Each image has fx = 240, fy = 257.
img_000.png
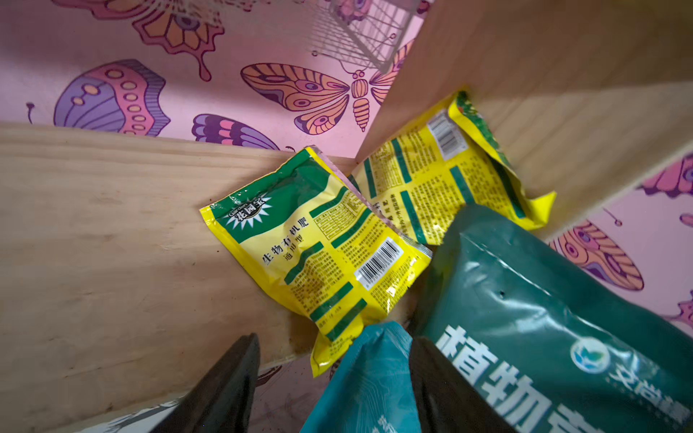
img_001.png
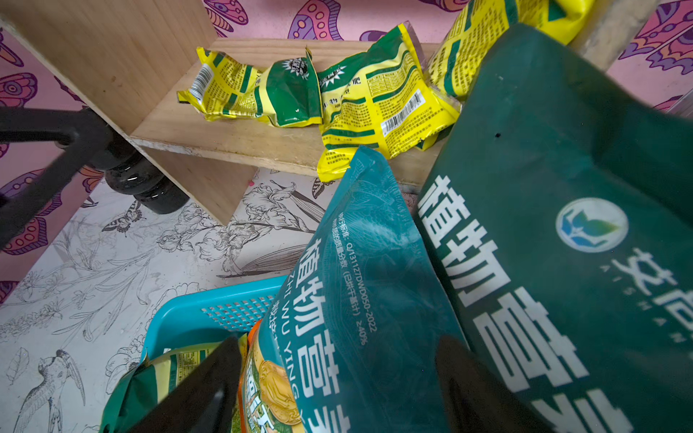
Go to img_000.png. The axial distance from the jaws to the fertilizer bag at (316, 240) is 3in.
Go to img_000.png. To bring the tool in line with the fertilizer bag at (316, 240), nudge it left.
